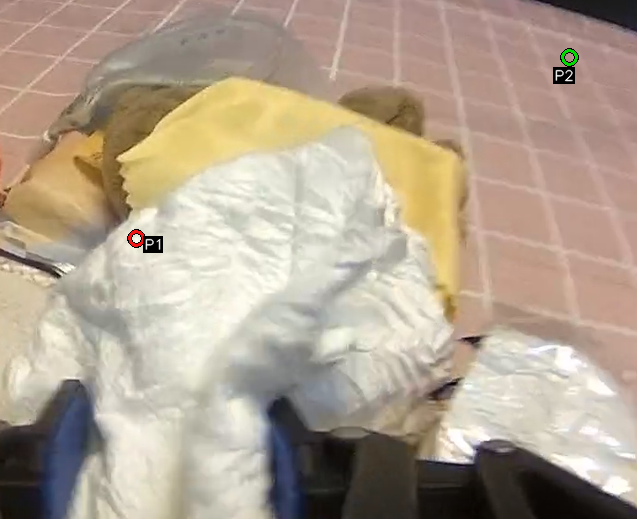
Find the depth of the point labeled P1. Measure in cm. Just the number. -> 13.4
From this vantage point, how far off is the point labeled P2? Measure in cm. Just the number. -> 50.7
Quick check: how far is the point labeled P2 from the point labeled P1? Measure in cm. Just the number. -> 46.8
